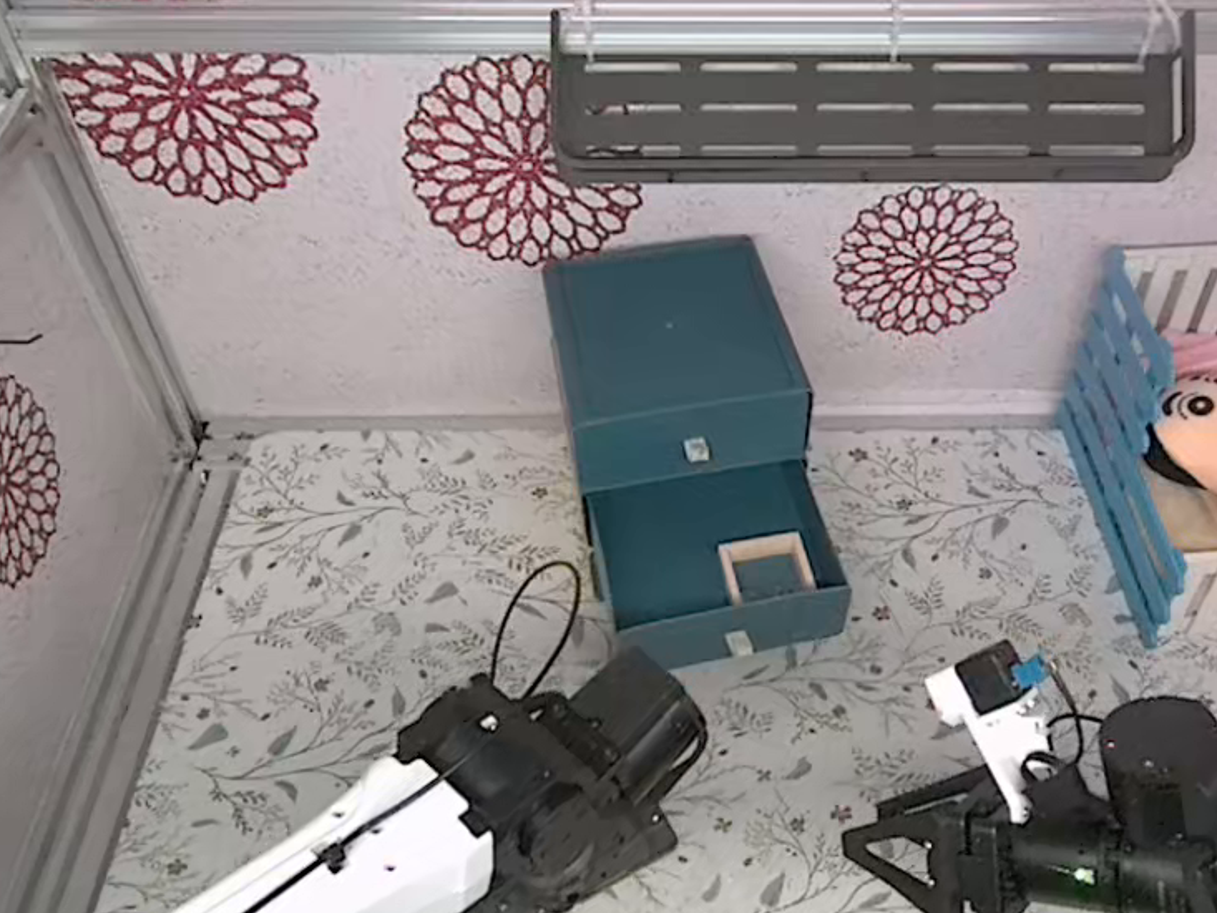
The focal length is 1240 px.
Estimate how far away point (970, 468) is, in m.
1.206
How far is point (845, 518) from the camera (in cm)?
116.5
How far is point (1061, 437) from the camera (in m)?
1.232
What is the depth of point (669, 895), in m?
0.929
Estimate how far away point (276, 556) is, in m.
1.141
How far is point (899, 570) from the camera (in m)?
1.127
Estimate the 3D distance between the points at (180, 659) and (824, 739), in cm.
56.0
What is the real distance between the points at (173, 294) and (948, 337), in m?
0.744
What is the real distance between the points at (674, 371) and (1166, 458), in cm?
42.7
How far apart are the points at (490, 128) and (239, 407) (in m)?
0.435
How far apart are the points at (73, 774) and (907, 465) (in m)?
0.800
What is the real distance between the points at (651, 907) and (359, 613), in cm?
38.6
